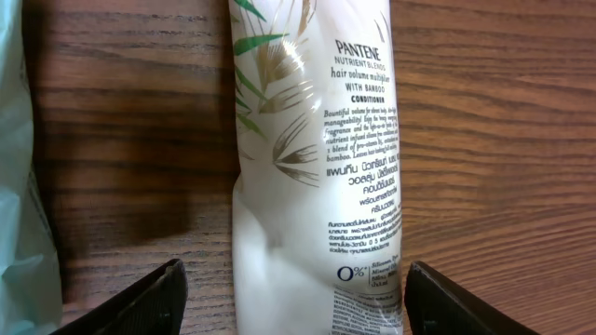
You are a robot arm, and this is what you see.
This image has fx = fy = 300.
<question>how far to the tube at (318, 196) from gripper tips in each direction
[cm] Round it. Answer in JSON. Count right and up and forward as positive.</question>
<answer>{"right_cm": 1, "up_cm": 3, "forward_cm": 0}</answer>
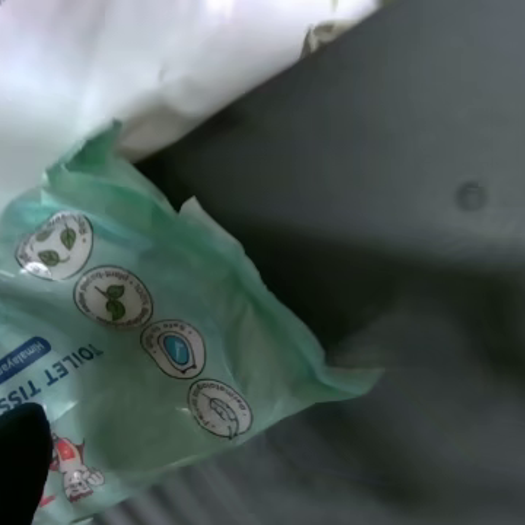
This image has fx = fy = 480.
<question>how far to the wipes pack at (111, 321) from gripper tips in each direction
[cm] Round it. Answer in JSON. Count right and up and forward as positive.</question>
<answer>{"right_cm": -4, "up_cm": 2, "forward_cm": 1}</answer>
